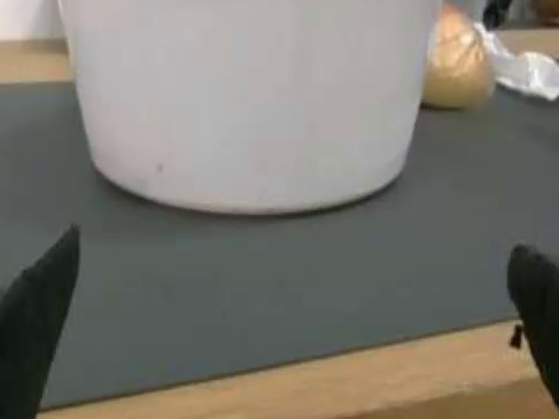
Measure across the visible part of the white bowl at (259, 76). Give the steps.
Real size: about 17.8 cm
Endpoints: (75, 73), (421, 80)
Size in pixels = sqrt((421 - 75)^2 + (80 - 73)^2) = 346 px
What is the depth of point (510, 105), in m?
0.48
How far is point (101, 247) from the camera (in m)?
0.26
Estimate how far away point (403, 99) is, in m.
0.29
